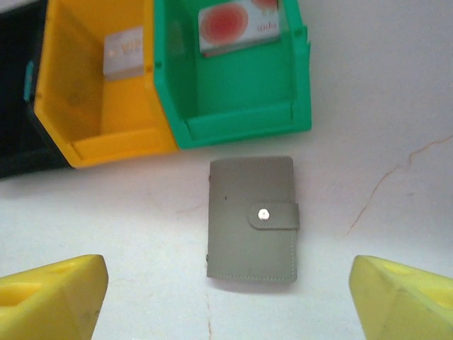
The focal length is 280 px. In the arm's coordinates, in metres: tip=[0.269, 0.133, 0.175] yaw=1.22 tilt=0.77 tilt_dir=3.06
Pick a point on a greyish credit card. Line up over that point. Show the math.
Greyish credit card: at (126, 53)
Going straight down, the gripper lands at: (272, 257)
Error right in the picture ≈ -0.163 m
Error up in the picture ≈ 0.227 m
Picture right, in the arm's axes = (cos(yaw), sin(yaw)) = (cos(1.22), sin(1.22)) = (0.344, 0.939)
Picture up, in the arm's axes = (-sin(yaw), cos(yaw)) = (-0.939, 0.344)
Move = error right × picture right + error up × picture up = -0.163 × (0.344, 0.939) + 0.227 × (-0.939, 0.344) = (-0.269, -0.075) m
Goal = tip + move = (0.269, 0.133) + (-0.269, -0.075) = (0.000, 0.058) m
Length of the move = √((-0.269)² + (-0.075)²) = 0.279 m
Lined up before moving (within 0.02 m)? 0.279 ≥ 0.02, so no
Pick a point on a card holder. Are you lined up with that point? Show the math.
Card holder: at (253, 219)
Going straight down, the gripper lands at: (272, 257)
Error right in the picture ≈ -0.015 m
Error up in the picture ≈ 0.030 m
Picture right, in the arm's axes = (cos(yaw), sin(yaw)) = (cos(1.22), sin(1.22)) = (0.344, 0.939)
Picture up, in the arm's axes = (-sin(yaw), cos(yaw)) = (-0.939, 0.344)
Move = error right × picture right + error up × picture up = -0.015 × (0.344, 0.939) + 0.030 × (-0.939, 0.344) = (-0.033, -0.004) m
Goal = tip + move = (0.269, 0.133) + (-0.033, -0.004) = (0.236, 0.129) m
Length of the move = √((-0.033)² + (-0.004)²) = 0.033 m
Lined up (within 0.02 m)? 0.033 ≥ 0.02, so no
